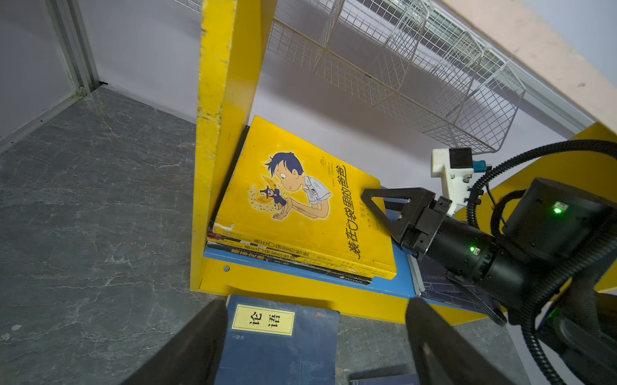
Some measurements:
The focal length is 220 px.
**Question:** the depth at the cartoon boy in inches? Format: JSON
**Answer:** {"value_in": 10.5}

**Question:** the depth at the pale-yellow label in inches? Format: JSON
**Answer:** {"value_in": 13.0}

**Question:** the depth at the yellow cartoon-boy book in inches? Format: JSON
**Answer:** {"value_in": 9.5}

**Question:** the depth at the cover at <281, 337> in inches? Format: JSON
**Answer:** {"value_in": 13.2}

